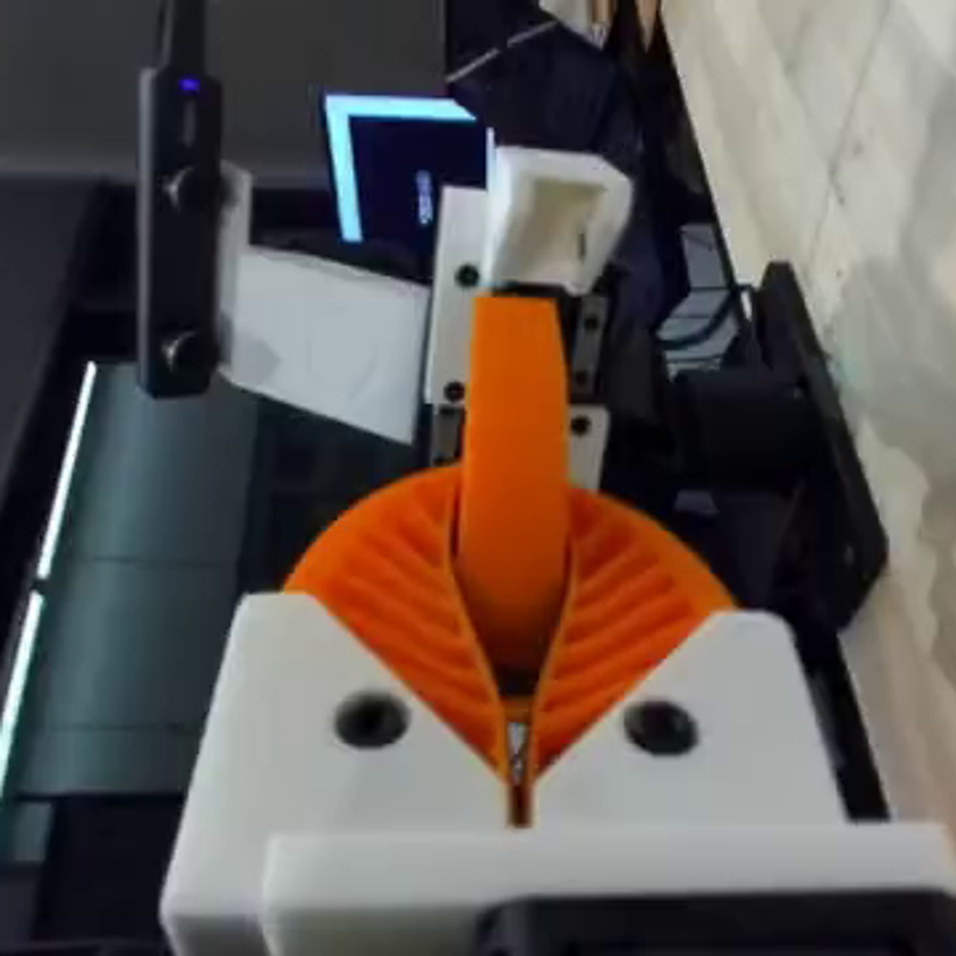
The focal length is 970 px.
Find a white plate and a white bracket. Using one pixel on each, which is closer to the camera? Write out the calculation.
White plate: at (322, 338), depth ~ 36.8 cm
White bracket: at (540, 216), depth ~ 27.4 cm
Depths: 27.4 < 36.8
Answer: white bracket
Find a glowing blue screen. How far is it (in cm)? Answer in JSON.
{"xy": [410, 160], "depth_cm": 197.4}
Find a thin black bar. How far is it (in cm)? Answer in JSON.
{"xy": [179, 216], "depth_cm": 36.3}
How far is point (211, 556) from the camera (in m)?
3.29
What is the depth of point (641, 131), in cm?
92.6
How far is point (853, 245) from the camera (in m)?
0.45
